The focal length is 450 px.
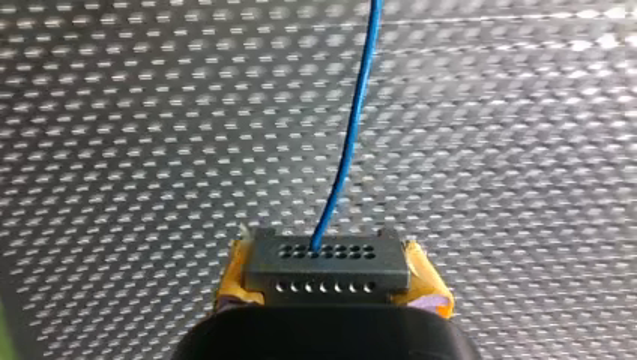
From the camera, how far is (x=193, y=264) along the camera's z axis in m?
0.417

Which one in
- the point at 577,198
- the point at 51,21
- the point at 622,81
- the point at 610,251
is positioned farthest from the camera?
the point at 610,251

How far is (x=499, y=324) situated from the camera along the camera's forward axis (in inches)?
17.96

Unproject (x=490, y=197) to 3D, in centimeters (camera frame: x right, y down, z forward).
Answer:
(14.7, 0.4, 39.1)

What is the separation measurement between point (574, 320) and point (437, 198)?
20.7 centimetres

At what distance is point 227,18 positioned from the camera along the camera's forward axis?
0.324 metres

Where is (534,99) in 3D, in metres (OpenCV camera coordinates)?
(0.166, -0.072, 0.353)

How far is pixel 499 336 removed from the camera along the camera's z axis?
0.463 meters

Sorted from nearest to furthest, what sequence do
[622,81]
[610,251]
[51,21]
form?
[51,21] < [622,81] < [610,251]

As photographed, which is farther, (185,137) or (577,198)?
(577,198)

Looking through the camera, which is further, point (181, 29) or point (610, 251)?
point (610, 251)

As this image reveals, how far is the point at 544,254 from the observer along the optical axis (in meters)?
0.418

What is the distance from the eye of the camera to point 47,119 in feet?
1.161

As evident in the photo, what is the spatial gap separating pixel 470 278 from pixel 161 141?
303 mm

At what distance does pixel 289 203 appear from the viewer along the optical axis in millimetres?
390

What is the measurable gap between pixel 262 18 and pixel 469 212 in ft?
0.770

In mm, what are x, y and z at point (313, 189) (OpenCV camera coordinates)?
(-6, -2, 385)

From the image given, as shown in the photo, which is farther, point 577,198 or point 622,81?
point 577,198

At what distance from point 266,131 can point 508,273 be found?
262mm

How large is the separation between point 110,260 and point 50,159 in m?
0.102

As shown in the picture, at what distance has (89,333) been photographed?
1.474 ft

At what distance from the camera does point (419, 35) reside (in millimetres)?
331

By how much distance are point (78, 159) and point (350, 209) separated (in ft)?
0.748
